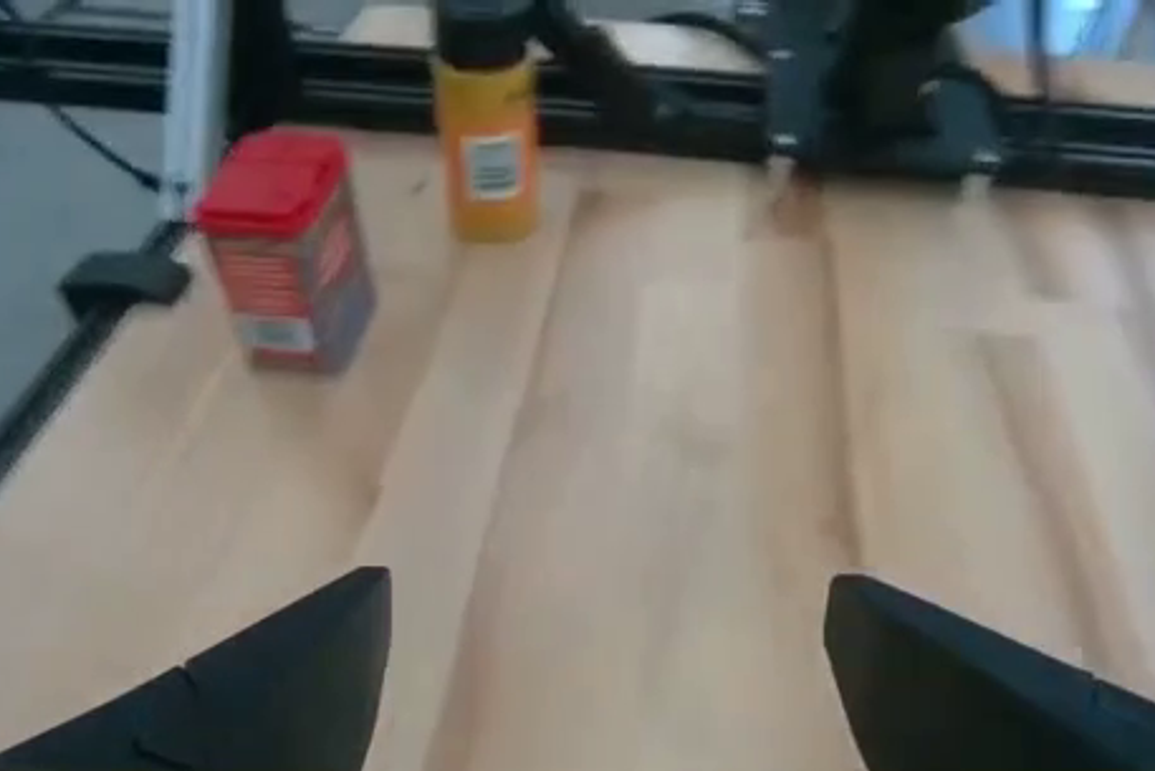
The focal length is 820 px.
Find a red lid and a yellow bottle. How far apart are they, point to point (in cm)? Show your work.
Red lid: pixel (284, 168), depth ≈ 32.2 cm
Yellow bottle: pixel (486, 112), depth ≈ 37.5 cm
Gap in the image plane ≈ 8.8 cm
Depth gap = 37.5 − 32.2 = 5.3 cm
Distance = √(gap in the image plane² + depth gap²) = √(8.8² + 5.3²) = 10.3 cm
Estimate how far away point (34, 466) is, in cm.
33.0
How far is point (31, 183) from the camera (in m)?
1.91
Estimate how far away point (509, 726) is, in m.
0.26
